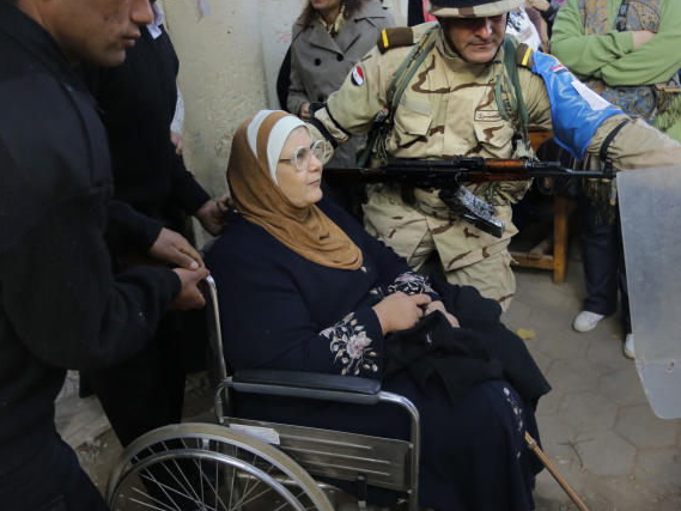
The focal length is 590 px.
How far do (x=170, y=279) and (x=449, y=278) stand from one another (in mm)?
1450

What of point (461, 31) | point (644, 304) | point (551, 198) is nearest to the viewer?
point (644, 304)

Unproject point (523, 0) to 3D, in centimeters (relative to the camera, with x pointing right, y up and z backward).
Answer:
(68, 95, -220)

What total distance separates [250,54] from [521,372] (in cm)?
229

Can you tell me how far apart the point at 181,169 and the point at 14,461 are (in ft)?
4.56

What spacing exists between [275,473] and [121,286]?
105cm

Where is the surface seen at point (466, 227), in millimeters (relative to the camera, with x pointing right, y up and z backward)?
(549, 118, -2569)

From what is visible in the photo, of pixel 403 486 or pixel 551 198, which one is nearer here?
pixel 403 486

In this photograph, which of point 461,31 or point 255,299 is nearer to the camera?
point 255,299

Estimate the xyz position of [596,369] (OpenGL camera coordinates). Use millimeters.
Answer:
(1481, -658, -3387)

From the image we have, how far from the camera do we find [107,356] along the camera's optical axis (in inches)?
48.1

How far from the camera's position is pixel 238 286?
1937 mm

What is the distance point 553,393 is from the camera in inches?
128

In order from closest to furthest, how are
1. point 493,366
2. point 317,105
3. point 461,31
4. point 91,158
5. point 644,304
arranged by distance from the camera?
1. point 91,158
2. point 644,304
3. point 493,366
4. point 461,31
5. point 317,105

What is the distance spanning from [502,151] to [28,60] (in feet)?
6.21

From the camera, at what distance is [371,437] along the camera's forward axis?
5.53 feet

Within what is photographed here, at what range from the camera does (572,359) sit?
3502mm

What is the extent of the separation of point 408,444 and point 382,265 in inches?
36.3

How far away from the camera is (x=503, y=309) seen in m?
2.51

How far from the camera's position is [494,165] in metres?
2.40

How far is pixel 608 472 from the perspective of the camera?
8.73 feet

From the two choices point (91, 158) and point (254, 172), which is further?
point (254, 172)

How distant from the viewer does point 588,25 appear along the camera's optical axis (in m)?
3.39
